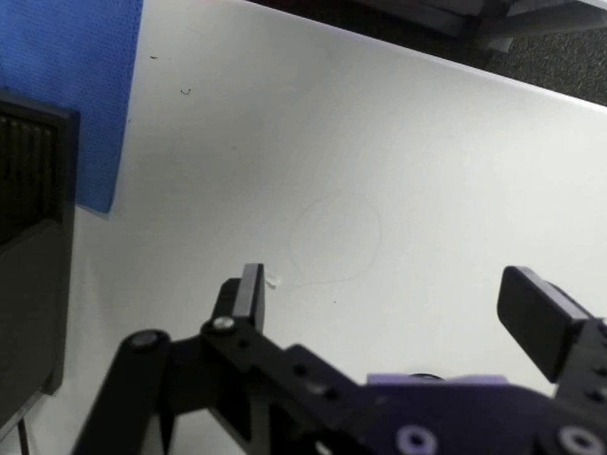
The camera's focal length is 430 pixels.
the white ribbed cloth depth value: No white ribbed cloth in this image.
the surface at (91,273) range from camera: 17.3 inches.
shallower of the surface at (334,322) and the blue cloth: The blue cloth.
